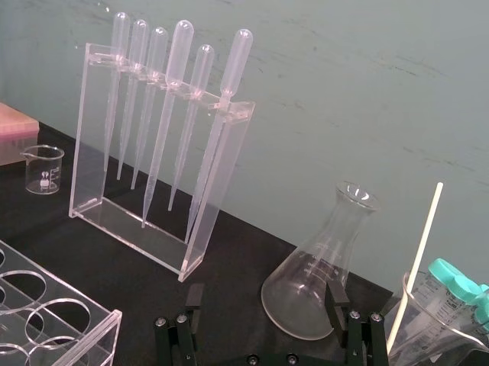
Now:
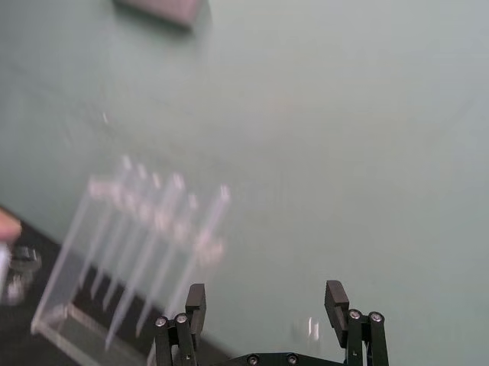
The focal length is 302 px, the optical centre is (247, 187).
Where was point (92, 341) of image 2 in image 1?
[132, 227]
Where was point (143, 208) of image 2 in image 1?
[151, 69]
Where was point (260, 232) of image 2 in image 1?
[295, 118]
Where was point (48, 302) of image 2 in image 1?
[78, 192]
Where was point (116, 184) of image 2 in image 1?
[115, 46]
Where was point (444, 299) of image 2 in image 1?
out of view
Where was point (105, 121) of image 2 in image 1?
[107, 13]
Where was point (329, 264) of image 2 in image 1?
[376, 143]
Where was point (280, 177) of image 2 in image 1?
[314, 48]
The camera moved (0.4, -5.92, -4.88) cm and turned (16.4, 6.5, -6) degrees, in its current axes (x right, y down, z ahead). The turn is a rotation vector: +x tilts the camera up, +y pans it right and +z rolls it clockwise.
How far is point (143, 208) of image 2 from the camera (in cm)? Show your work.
Same point in image 1: (151, 69)
Lens distortion: small
With the camera's turn undone = (151, 69) rotated by (-16.4, -6.5, 6) degrees = (128, 148)
Shift in y = 148 − 208 = -60 px
Pixels from centre = 148 − 187 = -39 px
Depth = (focal length × move down − pixels from centre × move ahead) ÷ shift = (302 × (-5.92) − (-39) × (-4.88)) ÷ (-60) = (-1787.84 − 190.32) ÷ (-60) = -1978.16 ÷ (-60) = 33.0 cm
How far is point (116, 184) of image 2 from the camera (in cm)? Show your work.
Same point in image 1: (115, 46)
Lens distortion: small
With the camera's turn undone = (115, 46) rotated by (-16.4, -6.5, 6) degrees = (97, 123)
Shift in y = 123 − 184 = -61 px
Pixels from centre = 123 − 187 = -64 px
Depth = (focal length × move down − pixels from centre × move ahead) ÷ shift = (302 × (-5.92) − (-64) × (-4.88)) ÷ (-61) = (-1787.84 − 312.32) ÷ (-61) = -2100.16 ÷ (-61) = 34.4 cm
